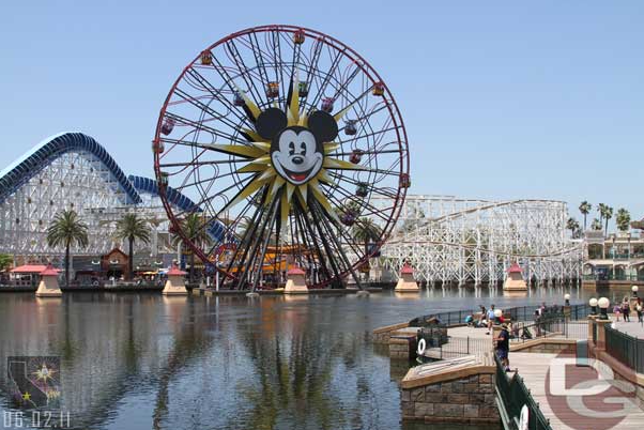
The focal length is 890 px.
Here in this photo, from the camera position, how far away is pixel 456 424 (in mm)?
24227

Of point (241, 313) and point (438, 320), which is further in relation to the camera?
point (241, 313)

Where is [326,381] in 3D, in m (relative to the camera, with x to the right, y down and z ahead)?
(0.17, 6.00, 32.09)

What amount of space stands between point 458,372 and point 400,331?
14.5m

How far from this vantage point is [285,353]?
4006 cm

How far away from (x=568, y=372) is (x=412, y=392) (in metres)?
4.35

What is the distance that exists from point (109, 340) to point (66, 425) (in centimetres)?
2105

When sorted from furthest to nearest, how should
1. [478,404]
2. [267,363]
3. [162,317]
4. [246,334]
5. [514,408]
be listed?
1. [162,317]
2. [246,334]
3. [267,363]
4. [478,404]
5. [514,408]

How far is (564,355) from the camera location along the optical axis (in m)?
28.4

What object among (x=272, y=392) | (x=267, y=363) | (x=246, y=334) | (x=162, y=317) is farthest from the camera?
(x=162, y=317)

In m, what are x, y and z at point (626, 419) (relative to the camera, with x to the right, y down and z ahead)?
(6.53, 4.40, 19.10)

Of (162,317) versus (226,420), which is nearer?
(226,420)

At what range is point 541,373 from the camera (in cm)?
2483

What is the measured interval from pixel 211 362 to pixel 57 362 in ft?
20.7

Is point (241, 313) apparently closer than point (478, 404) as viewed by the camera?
No

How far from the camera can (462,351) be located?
3237 centimetres

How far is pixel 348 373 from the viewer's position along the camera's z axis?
110 ft

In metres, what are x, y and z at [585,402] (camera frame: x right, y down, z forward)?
(6.16, 4.39, 20.80)

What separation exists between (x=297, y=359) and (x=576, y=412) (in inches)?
757

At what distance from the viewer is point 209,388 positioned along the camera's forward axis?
30610 millimetres

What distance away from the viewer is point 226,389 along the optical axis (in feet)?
99.8

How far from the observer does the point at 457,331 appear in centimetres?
3974

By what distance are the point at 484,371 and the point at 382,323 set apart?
30.6 m
